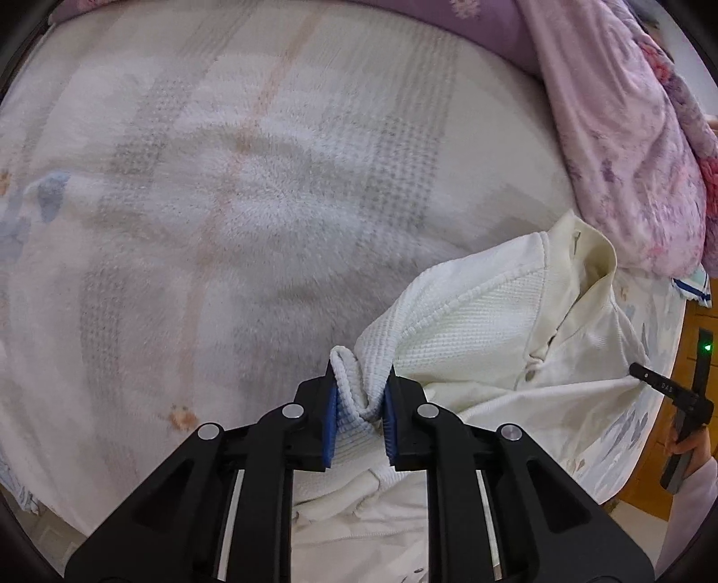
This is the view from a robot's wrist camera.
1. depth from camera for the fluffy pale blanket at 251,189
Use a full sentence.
By my estimate, the fluffy pale blanket at 251,189 is 17.7 cm from the camera.
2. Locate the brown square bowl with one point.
I don't see any brown square bowl in this image.
